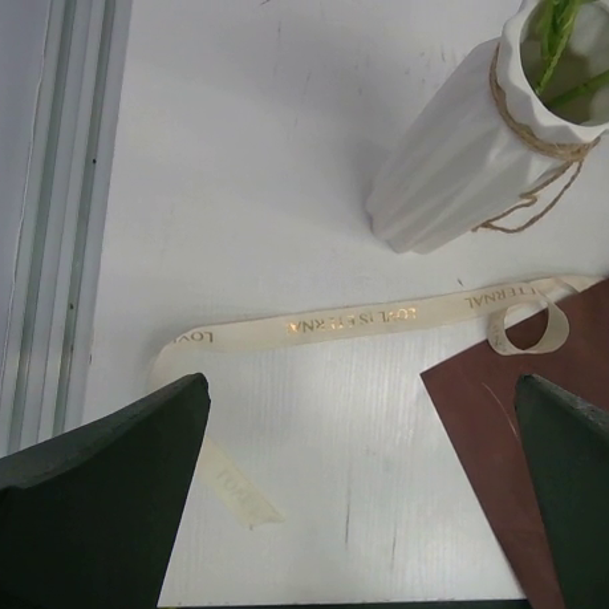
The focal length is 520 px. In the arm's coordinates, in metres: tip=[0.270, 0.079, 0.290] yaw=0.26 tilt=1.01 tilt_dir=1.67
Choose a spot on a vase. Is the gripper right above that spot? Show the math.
Vase: at (463, 165)
Spot straight below the gripper: (282, 383)
Error right in the picture ≈ 0.078 m
Error up in the picture ≈ 0.114 m
Picture right, in the arm's axes = (cos(yaw), sin(yaw)) = (cos(0.26), sin(0.26)) = (0.966, 0.257)
Picture up, in the arm's axes = (-sin(yaw), cos(yaw)) = (-0.257, 0.966)
Move = error right × picture right + error up × picture up = 0.078 × (0.966, 0.257) + 0.114 × (-0.257, 0.966) = (0.046, 0.130) m
Target = tip + move = (0.270, 0.079) + (0.046, 0.130) = (0.316, 0.209) m
Length of the move = √(0.046² + 0.130²) = 0.138 m
Lined up (within 0.02 m)? 0.138 ≥ 0.02, so no
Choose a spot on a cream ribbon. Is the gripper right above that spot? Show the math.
Cream ribbon: at (508, 304)
Spot straight below the gripper: (282, 383)
Error right in the picture ≈ 0.196 m
Error up in the picture ≈ 0.068 m
Picture right, in the arm's axes = (cos(yaw), sin(yaw)) = (cos(0.26), sin(0.26)) = (0.966, 0.257)
Picture up, in the arm's axes = (-sin(yaw), cos(yaw)) = (-0.257, 0.966)
Move = error right × picture right + error up × picture up = 0.196 × (0.966, 0.257) + 0.068 × (-0.257, 0.966) = (0.172, 0.116) m
Target = tip + move = (0.270, 0.079) + (0.172, 0.116) = (0.442, 0.195) m
Length of the move = √(0.172² + 0.116²) = 0.207 m
Lined up (within 0.02 m)? 0.207 ≥ 0.02, so no
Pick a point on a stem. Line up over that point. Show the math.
Stem: at (599, 80)
Spot straight below the gripper: (282, 383)
Error right in the picture ≈ 0.122 m
Error up in the picture ≈ 0.137 m
Picture right, in the arm's axes = (cos(yaw), sin(yaw)) = (cos(0.26), sin(0.26)) = (0.966, 0.257)
Picture up, in the arm's axes = (-sin(yaw), cos(yaw)) = (-0.257, 0.966)
Move = error right × picture right + error up × picture up = 0.122 × (0.966, 0.257) + 0.137 × (-0.257, 0.966) = (0.083, 0.164) m
Target = tip + move = (0.270, 0.079) + (0.083, 0.164) = (0.353, 0.243) m
Length of the move = √(0.083² + 0.164²) = 0.184 m
Lined up already (within 0.02 m)? 0.184 ≥ 0.02, so no
